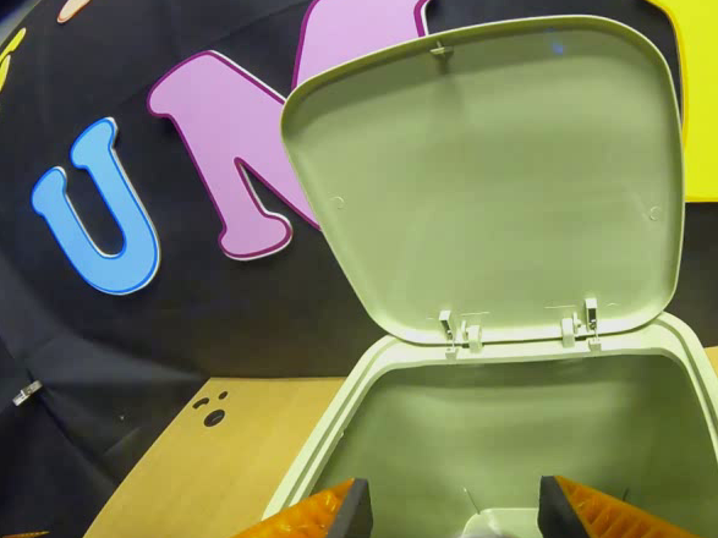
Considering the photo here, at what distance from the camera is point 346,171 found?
206 mm

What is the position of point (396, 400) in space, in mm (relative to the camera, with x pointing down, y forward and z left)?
(103, 258, -24)

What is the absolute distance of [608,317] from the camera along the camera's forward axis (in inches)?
7.46

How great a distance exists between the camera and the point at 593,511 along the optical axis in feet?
0.277

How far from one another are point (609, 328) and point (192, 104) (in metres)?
0.478

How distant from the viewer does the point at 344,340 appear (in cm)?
58.2

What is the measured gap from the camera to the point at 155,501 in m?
0.504

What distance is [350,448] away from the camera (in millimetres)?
203

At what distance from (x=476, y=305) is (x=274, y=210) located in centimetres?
30.2

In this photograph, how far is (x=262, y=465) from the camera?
0.534 m

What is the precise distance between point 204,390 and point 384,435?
718mm

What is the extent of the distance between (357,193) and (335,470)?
0.169 m

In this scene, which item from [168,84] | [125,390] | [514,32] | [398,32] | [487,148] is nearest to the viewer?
[514,32]

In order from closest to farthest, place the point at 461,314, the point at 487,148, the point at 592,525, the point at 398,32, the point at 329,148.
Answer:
the point at 592,525 < the point at 487,148 < the point at 329,148 < the point at 461,314 < the point at 398,32

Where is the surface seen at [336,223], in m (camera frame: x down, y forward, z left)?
(-0.030, 0.226, 0.013)

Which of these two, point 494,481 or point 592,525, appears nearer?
point 592,525

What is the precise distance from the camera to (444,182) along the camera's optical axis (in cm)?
18.9

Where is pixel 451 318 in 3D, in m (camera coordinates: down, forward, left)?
(0.034, 0.235, -0.057)

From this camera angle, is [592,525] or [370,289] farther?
[370,289]

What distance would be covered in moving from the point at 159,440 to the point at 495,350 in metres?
0.775

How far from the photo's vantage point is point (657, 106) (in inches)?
4.85

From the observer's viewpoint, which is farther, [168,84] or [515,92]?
[168,84]

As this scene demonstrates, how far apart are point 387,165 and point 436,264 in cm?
6.9
